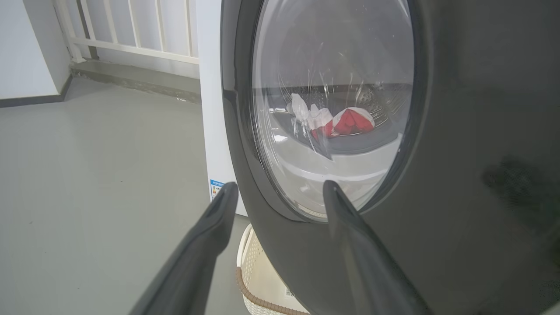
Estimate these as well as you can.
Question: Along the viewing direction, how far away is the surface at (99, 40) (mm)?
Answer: The surface at (99, 40) sits about 1086 mm away.

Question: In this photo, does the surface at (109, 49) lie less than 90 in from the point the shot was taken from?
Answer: Yes.

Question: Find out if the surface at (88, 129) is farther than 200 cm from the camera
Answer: No.

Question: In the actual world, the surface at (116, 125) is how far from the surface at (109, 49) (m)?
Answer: roughly 0.484 m

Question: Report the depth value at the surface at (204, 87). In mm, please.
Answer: Somewhere near 452 mm.

